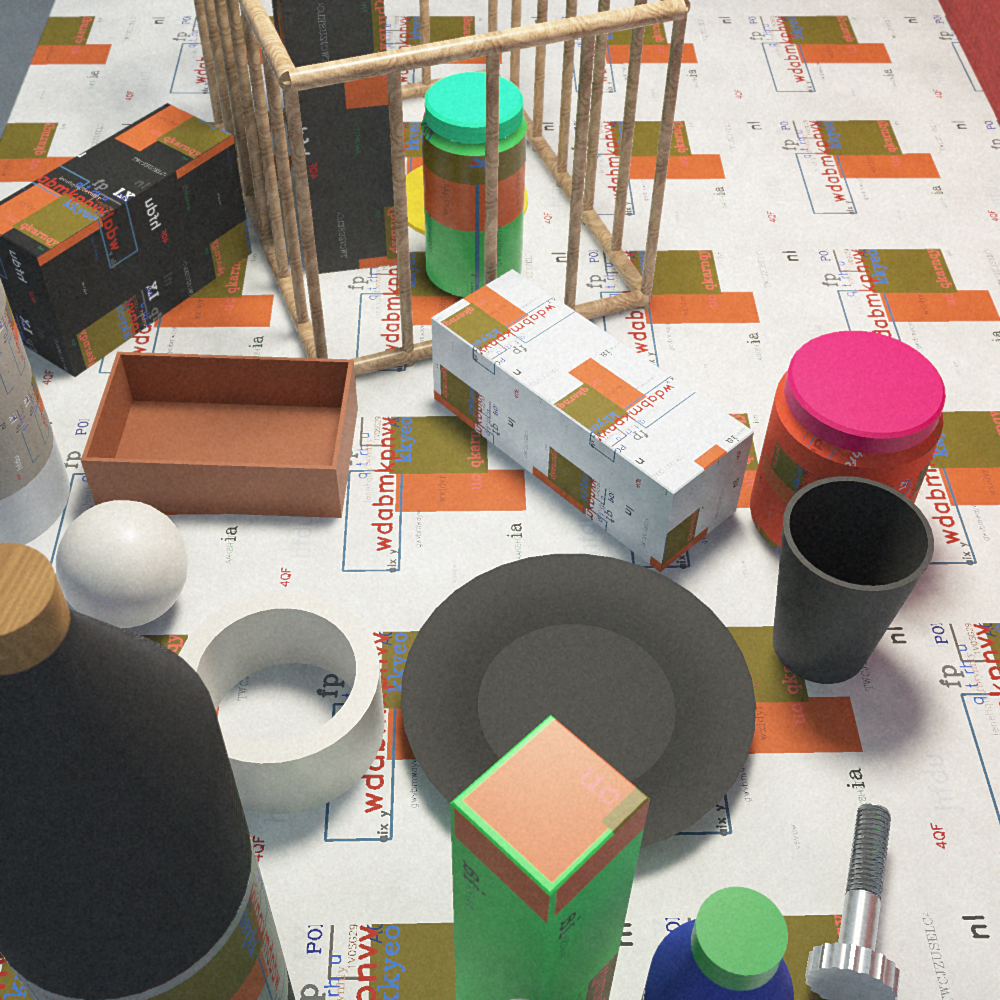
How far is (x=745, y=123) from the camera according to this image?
102.4 cm

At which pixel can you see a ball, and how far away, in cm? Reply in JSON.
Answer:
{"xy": [122, 563], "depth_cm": 65.2}

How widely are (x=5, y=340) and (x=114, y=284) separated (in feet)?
0.540

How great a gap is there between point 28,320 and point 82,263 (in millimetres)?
61

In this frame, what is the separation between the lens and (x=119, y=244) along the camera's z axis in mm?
801

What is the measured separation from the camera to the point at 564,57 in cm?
88.8

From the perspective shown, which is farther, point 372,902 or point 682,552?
point 682,552

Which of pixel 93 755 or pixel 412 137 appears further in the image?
pixel 412 137

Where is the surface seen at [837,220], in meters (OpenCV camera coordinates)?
(0.243, -0.201, 0.943)

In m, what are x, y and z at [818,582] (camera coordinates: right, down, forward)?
(0.149, 0.039, 0.613)

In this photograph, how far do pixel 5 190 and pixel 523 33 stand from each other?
0.456m

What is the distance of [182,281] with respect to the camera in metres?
0.863

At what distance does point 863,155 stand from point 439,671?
1.873 ft

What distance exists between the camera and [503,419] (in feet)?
2.513

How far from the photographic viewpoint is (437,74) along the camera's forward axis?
1.065m

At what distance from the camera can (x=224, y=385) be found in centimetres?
79.5

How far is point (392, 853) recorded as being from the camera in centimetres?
61.5

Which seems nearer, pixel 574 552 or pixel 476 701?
pixel 476 701
